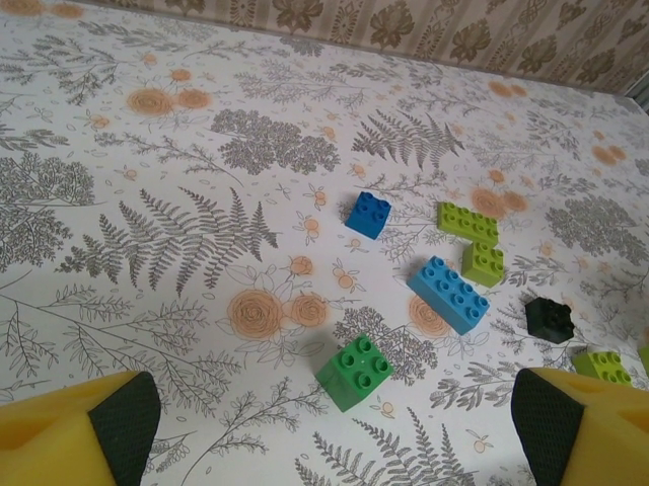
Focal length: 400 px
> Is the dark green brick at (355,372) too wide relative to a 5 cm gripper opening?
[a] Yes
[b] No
b
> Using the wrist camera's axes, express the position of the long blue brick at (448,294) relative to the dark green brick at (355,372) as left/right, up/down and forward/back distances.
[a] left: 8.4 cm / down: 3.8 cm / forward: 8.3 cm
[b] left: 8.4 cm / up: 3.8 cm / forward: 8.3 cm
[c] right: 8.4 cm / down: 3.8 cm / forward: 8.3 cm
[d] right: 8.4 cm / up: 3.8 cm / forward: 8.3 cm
d
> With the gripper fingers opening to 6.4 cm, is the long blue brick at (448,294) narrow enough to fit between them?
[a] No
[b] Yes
b
